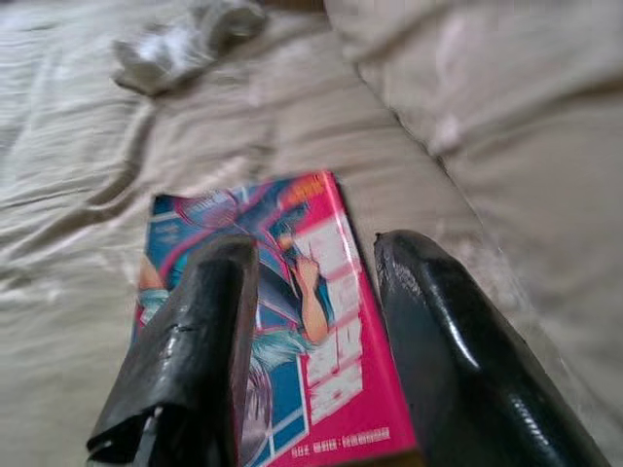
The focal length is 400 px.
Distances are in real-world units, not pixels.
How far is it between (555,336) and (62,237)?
36.4 centimetres

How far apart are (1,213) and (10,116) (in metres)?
0.191

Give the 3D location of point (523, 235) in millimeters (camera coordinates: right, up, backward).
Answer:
(111, -3, -200)

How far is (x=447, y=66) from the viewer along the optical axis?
0.260 meters

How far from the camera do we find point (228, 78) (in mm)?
469

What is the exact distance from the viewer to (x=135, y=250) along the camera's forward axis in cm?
31.3

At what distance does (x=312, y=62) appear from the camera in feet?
1.490

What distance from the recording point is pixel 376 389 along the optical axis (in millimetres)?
200

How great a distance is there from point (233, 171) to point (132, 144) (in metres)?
0.136

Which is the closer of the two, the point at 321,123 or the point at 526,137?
the point at 526,137

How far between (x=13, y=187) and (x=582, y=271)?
0.478m

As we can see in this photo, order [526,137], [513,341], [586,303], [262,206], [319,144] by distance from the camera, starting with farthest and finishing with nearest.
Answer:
[319,144] > [262,206] > [526,137] > [586,303] > [513,341]

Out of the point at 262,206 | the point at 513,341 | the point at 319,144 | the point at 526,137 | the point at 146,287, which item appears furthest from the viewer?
the point at 319,144

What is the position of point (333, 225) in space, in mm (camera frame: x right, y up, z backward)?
(18, 3, -283)

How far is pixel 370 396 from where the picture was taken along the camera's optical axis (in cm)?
19.9

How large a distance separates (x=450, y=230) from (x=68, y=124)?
17.42 inches

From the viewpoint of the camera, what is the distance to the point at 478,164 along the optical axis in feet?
0.757

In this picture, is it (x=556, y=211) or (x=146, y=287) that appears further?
(x=146, y=287)

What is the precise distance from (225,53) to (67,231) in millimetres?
302

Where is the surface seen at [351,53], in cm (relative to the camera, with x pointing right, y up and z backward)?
(4.5, 18.4, -40.4)

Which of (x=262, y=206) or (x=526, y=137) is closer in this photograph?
(x=526, y=137)

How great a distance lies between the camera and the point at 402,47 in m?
0.314

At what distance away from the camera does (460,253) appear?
0.251 meters
